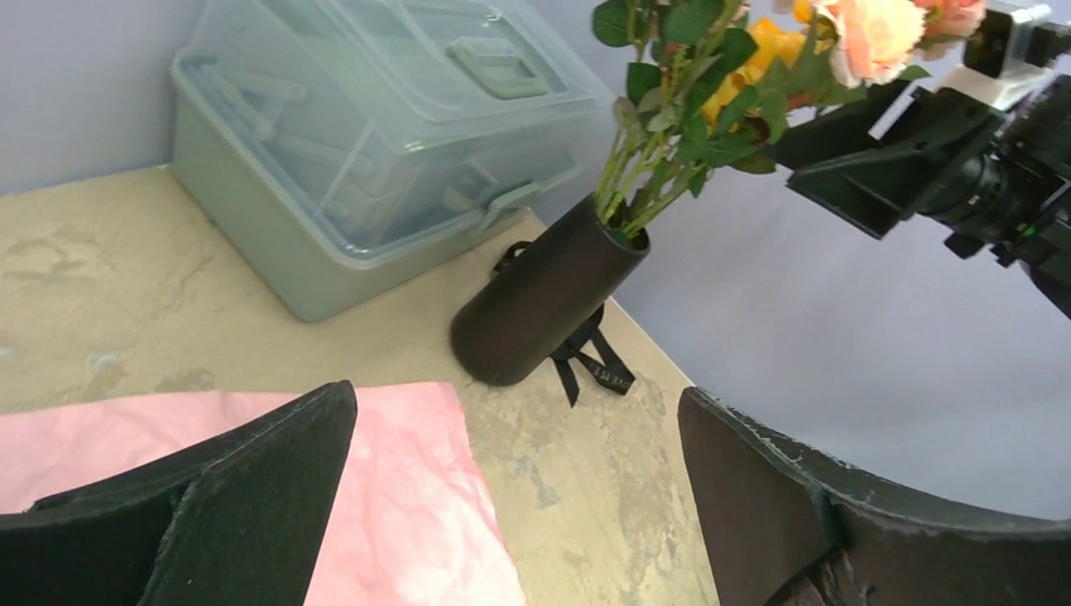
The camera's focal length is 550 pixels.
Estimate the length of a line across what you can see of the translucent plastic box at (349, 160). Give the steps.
Real size ≈ 40.7 cm
Endpoints: (174, 160), (576, 160)
Size in the image = 576 - 174 = 402 px
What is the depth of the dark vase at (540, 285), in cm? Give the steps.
Real size ≈ 8.5 cm
Endpoints: (514, 260), (580, 325)
Size in the image = √((580 - 514)² + (325 - 260)²) = 93 px
Distance from the camera = focal length × real size / size in the image = 550 × 8.5 / 93 = 50.3 cm
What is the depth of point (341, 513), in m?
0.395
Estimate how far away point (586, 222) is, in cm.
44.5
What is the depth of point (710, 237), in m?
0.766
